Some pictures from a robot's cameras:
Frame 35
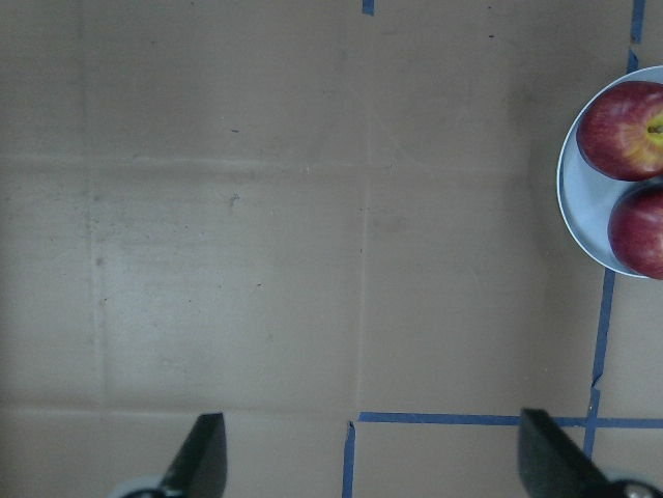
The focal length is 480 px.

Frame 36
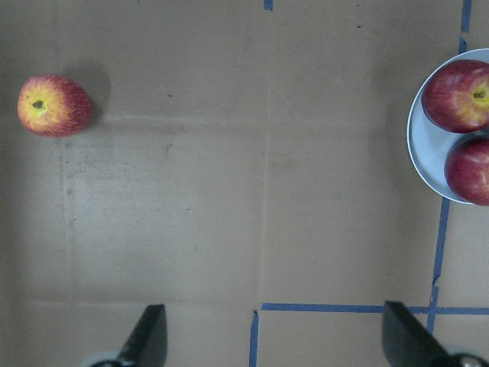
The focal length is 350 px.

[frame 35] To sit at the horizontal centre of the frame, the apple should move left.
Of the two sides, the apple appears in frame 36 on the left.
